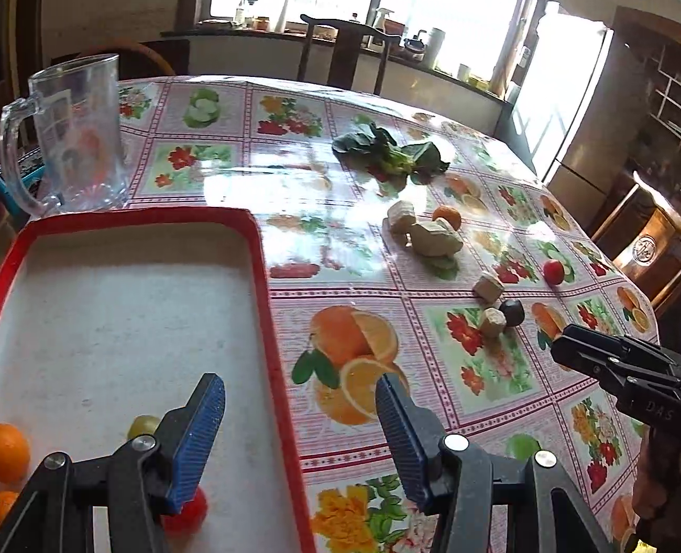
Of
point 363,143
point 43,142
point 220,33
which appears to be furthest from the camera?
point 220,33

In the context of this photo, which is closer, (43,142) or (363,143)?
(43,142)

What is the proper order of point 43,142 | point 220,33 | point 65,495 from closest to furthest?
1. point 65,495
2. point 43,142
3. point 220,33

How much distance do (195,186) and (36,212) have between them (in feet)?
0.546

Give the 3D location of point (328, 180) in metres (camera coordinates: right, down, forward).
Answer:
(-0.013, -0.113, 0.368)

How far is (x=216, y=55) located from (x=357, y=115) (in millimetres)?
1246

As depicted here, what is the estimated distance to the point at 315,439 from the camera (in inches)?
6.58

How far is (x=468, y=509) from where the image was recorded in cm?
5.1

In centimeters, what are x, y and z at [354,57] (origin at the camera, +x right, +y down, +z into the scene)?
(10.0, -101.5, 124.5)

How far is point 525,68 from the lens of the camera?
139.8 cm

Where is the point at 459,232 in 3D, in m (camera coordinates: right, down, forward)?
(0.147, -0.054, 0.375)

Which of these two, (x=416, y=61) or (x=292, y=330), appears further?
(x=416, y=61)

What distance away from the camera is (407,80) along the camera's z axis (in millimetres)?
1457

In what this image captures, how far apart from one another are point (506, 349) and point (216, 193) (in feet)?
1.038

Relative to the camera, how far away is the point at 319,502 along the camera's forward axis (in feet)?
0.465

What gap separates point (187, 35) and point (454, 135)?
4.538 ft

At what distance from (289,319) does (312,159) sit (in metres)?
0.245

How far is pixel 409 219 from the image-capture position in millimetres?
316

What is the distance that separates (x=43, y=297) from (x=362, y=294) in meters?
0.253

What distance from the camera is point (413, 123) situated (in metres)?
0.533

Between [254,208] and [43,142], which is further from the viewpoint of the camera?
[254,208]

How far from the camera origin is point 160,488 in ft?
0.178

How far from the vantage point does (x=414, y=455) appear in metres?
0.074
